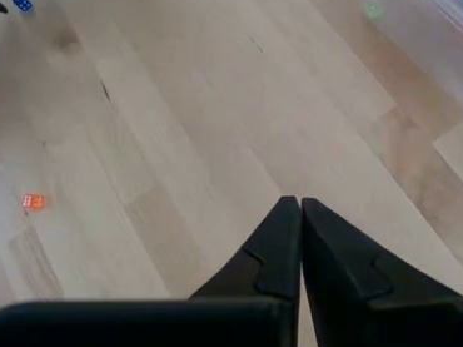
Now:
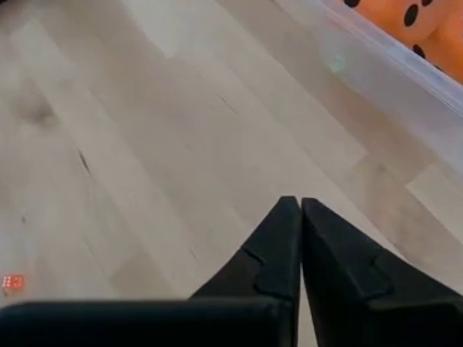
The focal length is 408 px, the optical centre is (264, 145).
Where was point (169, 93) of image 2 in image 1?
[195, 27]
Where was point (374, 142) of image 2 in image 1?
[405, 94]
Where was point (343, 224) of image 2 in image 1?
on the gripper
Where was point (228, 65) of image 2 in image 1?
[258, 2]
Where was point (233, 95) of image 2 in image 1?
[261, 34]
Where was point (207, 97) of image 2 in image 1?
[234, 34]
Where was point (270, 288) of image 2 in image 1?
on the gripper
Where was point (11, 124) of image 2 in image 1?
[35, 48]
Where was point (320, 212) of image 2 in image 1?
on the gripper
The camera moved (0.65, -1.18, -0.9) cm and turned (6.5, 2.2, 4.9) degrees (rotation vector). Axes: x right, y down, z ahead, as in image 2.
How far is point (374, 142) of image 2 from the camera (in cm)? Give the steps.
Match in image 1: (405, 94)
Lens distortion: small
With the camera's turn undone = (405, 94) rotated by (-6.5, -2.2, -4.9) degrees = (384, 130)
Parallax in y = 130 − 142 = -12 px
Pixels from centre = 130 − 145 = -15 px
Depth = (focal length × move down − pixels from centre × move ahead) / parallax = (408 × (-1.18) − (-15) × (-0.9)) / (-12) = (-481.44 − 13.5) / (-12) = -494.94 / (-12) = 41.2 cm
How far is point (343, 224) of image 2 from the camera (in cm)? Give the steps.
Match in image 1: it moves with the camera, so can't triangulate
Depth by eye ≈ 8.8 cm
